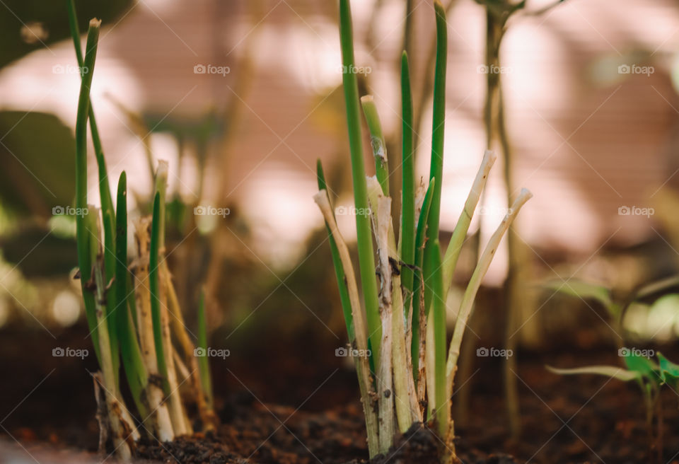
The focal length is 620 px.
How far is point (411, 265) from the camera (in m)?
0.24
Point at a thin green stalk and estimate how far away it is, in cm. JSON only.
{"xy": [81, 183], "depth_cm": 25.5}
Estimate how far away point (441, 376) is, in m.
0.25
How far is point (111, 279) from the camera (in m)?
0.27
